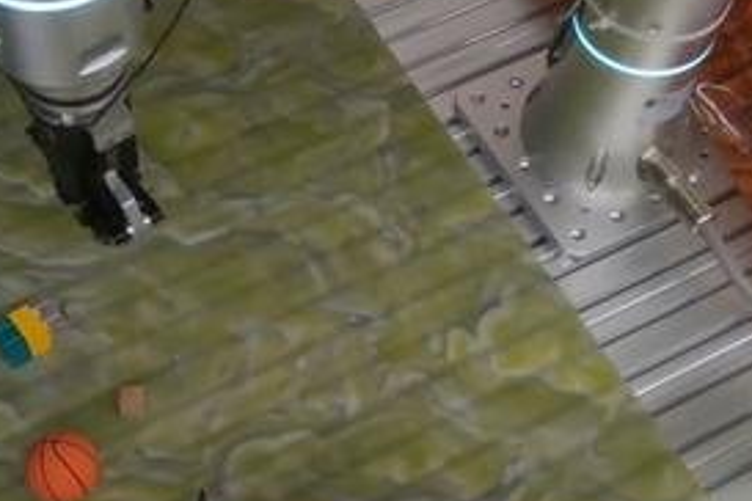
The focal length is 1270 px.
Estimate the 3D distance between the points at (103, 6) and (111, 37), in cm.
2.4
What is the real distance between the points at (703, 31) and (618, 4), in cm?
7.8
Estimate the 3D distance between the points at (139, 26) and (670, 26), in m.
0.48
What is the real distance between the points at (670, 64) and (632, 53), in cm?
3.6
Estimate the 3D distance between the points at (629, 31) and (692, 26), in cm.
5.0
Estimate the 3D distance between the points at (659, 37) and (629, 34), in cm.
2.5
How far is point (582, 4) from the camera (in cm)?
108.0
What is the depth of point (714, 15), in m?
1.04
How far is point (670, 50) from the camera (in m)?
1.05
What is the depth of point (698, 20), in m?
1.03
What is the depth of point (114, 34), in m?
0.72
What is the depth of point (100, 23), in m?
0.71
